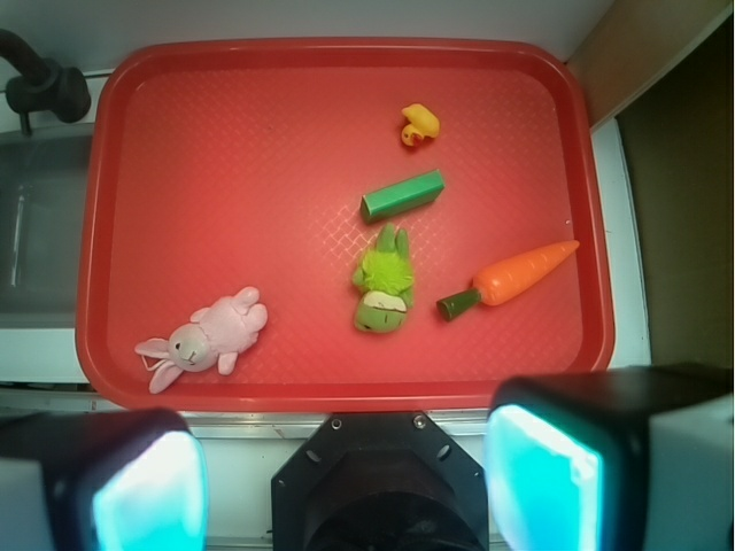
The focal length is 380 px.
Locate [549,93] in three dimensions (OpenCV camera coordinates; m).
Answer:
(0.178, -0.167, 0.323)

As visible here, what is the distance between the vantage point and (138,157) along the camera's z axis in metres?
0.304

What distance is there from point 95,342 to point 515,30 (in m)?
0.423

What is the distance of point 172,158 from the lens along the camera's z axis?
304 millimetres

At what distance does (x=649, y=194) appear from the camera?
300mm

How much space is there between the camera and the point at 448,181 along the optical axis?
0.310 metres

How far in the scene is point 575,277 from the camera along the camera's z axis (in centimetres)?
30.2

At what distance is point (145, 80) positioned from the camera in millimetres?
311

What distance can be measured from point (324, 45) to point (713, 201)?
0.320m

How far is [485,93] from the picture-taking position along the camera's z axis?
32.1 cm

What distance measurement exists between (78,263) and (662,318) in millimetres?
477

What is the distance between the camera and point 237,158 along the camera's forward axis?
12.04 inches

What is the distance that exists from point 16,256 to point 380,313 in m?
0.303

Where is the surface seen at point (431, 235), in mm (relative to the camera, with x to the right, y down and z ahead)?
(66, -36, 303)

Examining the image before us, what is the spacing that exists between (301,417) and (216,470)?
0.250 ft

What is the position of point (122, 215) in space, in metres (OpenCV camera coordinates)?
(-0.183, -0.053, 0.298)

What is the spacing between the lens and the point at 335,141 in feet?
1.018

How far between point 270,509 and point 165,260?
208 mm
